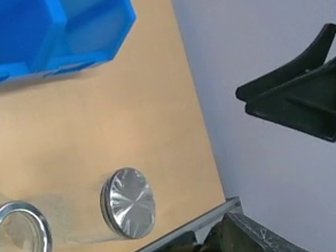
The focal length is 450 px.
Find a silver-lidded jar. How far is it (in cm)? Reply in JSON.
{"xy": [128, 202], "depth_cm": 42.1}
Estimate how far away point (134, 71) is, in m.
0.749
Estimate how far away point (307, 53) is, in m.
0.460
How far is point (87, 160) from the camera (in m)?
0.617
